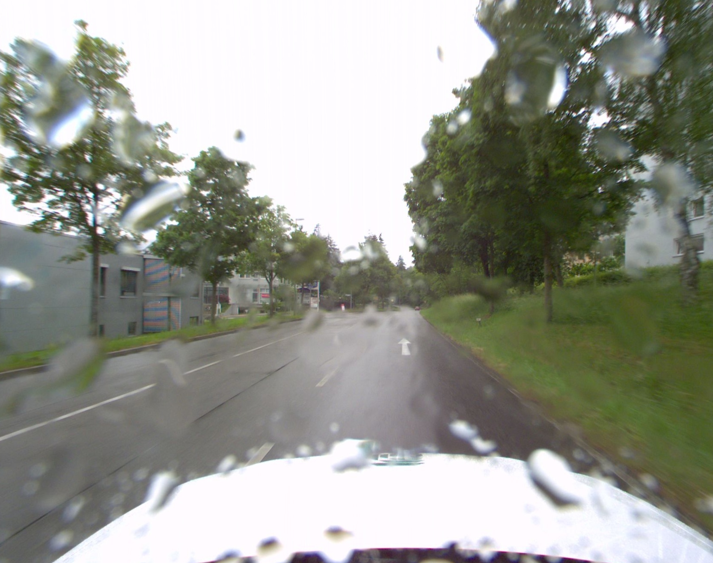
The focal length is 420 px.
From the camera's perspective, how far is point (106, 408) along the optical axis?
597 cm

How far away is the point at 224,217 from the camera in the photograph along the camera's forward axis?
65.7ft

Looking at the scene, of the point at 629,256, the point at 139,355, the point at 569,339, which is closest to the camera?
the point at 569,339

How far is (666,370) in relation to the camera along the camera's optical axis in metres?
6.91

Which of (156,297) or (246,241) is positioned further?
(156,297)

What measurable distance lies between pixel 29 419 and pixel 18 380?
3.71 metres

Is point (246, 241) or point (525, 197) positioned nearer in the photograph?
point (525, 197)

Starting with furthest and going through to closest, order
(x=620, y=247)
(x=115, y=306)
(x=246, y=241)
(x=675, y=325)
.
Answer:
(x=620, y=247), (x=115, y=306), (x=246, y=241), (x=675, y=325)

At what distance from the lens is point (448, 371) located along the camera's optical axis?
339 inches

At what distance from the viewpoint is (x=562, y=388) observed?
6.14m

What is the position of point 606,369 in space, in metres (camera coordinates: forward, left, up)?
(7.97, -5.05, -1.75)

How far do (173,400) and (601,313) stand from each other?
10625 millimetres

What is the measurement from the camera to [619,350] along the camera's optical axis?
8758 millimetres

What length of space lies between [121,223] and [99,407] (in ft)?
33.9

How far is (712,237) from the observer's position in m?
12.0

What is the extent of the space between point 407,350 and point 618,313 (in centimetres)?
577

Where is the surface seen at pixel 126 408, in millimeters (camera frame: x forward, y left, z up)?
(5962, 3182, -1760)

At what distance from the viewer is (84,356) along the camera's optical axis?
35.7 ft

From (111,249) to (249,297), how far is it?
59.5 m

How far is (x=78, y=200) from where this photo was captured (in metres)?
13.5

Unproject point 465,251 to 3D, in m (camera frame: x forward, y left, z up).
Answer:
(22.40, -6.02, 1.61)

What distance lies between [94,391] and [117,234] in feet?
29.9
